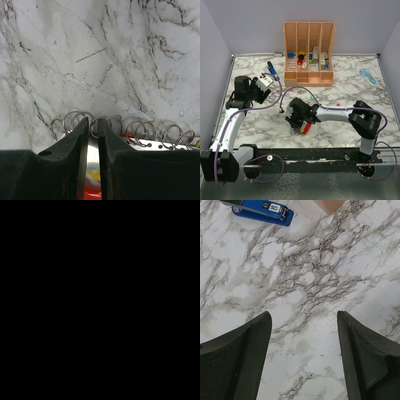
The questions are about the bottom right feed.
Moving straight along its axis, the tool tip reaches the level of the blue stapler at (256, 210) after 25 cm.
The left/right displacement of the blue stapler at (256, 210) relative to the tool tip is 10 cm to the left.
